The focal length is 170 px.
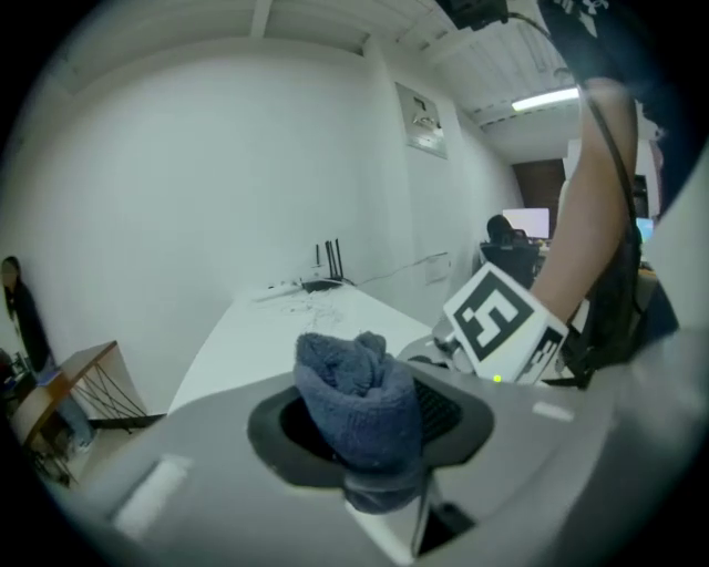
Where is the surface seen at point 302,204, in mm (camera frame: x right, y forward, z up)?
(-322, 866, 436)

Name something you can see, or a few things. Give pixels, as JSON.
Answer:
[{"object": "bunched dark blue cloth", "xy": [360, 393]}]

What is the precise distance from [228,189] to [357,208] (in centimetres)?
74.8

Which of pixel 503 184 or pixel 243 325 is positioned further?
pixel 503 184

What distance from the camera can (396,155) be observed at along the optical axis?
3.007ft

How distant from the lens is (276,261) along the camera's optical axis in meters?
0.864

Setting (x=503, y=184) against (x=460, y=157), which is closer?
(x=460, y=157)

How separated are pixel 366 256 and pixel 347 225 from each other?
24.3 cm

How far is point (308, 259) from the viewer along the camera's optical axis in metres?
0.946

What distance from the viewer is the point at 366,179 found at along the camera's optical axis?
1.002 metres

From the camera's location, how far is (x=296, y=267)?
921 mm

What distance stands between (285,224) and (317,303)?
530 millimetres

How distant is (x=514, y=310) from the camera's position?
8.2 centimetres

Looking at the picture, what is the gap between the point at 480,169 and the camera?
1386 mm

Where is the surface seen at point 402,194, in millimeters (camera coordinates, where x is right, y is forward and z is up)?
(271, 974, 555)

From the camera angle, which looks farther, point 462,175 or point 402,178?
point 462,175

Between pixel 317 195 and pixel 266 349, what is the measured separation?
85.0cm

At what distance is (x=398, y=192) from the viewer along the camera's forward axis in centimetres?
99.3
